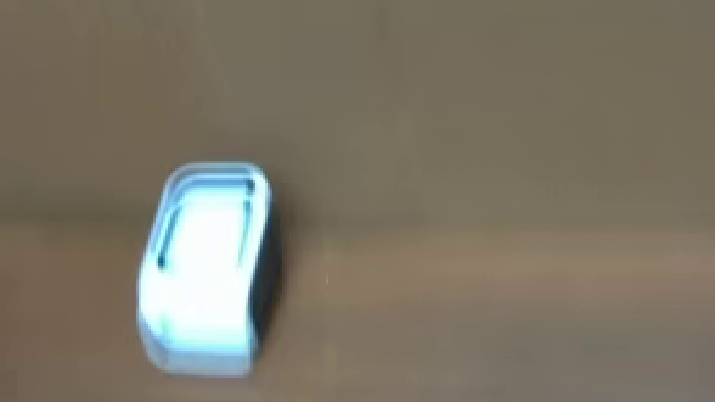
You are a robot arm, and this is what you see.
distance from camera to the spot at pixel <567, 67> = 540 mm
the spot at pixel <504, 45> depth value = 540 mm
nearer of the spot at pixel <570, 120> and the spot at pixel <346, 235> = the spot at pixel <570, 120>
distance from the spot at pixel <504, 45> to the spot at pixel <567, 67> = 46 mm
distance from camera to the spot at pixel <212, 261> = 607 mm
